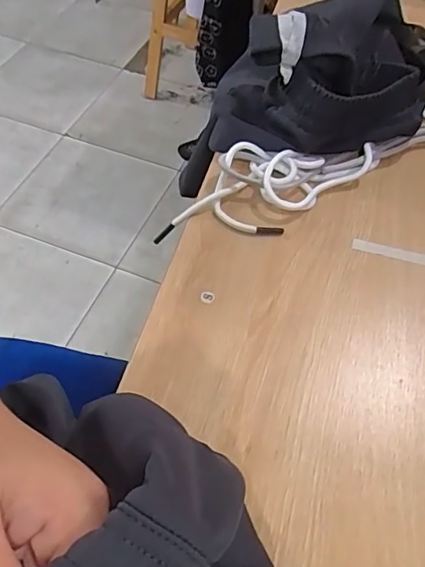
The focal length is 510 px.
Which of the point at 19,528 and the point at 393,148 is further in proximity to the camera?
the point at 393,148

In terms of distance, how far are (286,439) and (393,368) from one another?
3.91 inches

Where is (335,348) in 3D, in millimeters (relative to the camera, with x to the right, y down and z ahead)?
(92, 49, 386)

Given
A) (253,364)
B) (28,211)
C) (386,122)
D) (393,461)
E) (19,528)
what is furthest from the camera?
(28,211)

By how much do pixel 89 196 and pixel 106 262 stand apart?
25.1 centimetres

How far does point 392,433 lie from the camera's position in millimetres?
349

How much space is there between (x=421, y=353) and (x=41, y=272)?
1.164 meters

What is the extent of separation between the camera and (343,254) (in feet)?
1.439

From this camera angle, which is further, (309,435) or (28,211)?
(28,211)

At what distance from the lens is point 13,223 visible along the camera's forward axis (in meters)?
1.429

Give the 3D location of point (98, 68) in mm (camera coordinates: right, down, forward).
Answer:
(-414, -780, 1880)

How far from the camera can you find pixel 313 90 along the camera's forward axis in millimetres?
469

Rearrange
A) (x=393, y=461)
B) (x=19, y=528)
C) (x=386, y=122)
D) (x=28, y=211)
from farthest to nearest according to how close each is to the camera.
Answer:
(x=28, y=211), (x=386, y=122), (x=393, y=461), (x=19, y=528)

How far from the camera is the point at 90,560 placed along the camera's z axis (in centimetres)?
14.9

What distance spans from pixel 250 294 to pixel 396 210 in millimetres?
168

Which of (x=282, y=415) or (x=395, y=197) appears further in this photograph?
(x=395, y=197)

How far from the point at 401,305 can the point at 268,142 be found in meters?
0.191

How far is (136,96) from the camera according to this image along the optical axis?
1.823 meters

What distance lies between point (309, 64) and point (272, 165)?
0.304 ft

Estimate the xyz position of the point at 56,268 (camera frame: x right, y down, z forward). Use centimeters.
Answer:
(-41.7, -4.1, 137.4)

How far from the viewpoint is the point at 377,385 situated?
1.210ft

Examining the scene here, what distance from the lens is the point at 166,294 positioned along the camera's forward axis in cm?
41.0

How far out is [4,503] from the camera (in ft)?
0.576
